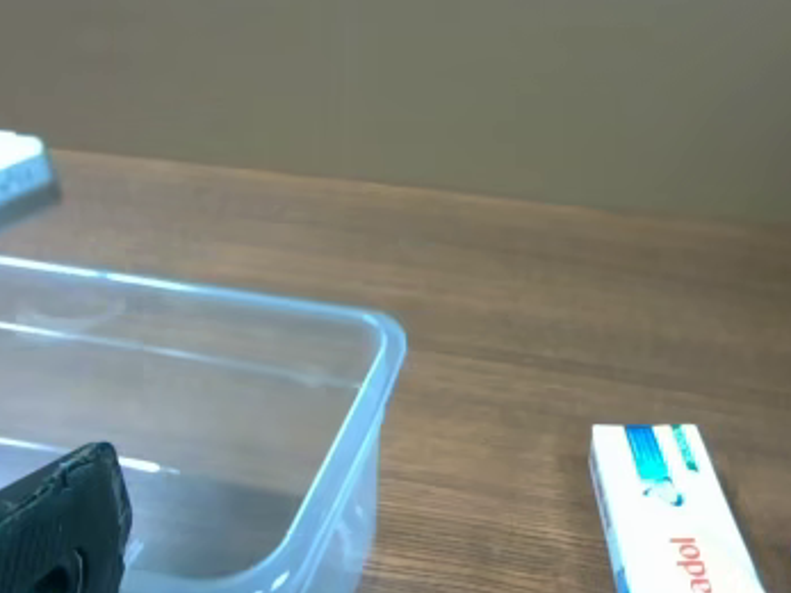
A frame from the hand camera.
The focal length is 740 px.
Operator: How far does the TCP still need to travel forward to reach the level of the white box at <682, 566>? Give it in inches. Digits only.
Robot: 5.2
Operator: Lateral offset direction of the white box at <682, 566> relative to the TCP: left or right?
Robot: right
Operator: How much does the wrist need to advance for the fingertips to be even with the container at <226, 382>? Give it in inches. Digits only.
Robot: 6.8
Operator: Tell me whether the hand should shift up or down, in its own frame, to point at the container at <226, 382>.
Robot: down
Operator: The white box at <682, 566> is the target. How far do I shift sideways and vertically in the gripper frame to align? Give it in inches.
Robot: right: 2.7, down: 6.8
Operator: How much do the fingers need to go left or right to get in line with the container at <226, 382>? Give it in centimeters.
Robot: left: 11.4
